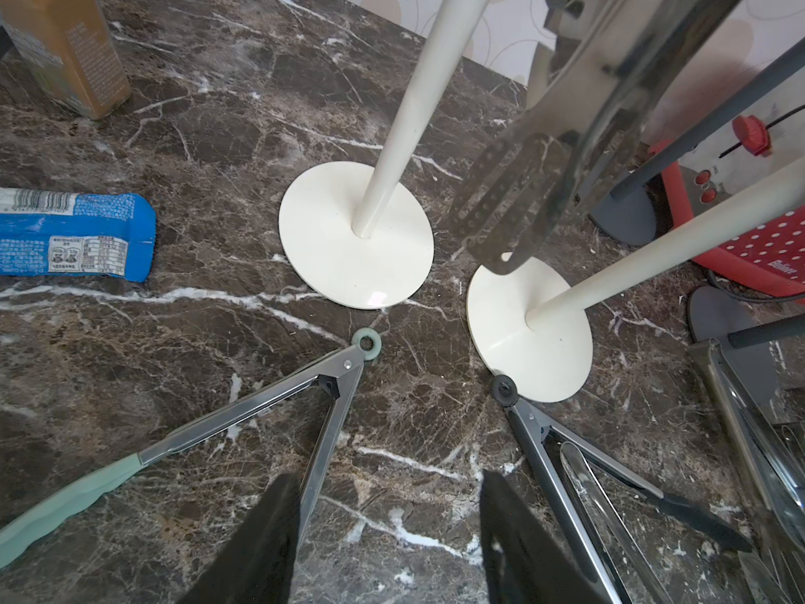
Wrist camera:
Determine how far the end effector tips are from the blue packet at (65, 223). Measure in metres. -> Around 0.256 m, I'd say.
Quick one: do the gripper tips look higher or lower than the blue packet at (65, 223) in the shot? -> In the shot, the gripper tips appear lower than the blue packet at (65, 223).
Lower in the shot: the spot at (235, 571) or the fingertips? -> In the shot, the spot at (235, 571) appears lower than the fingertips.
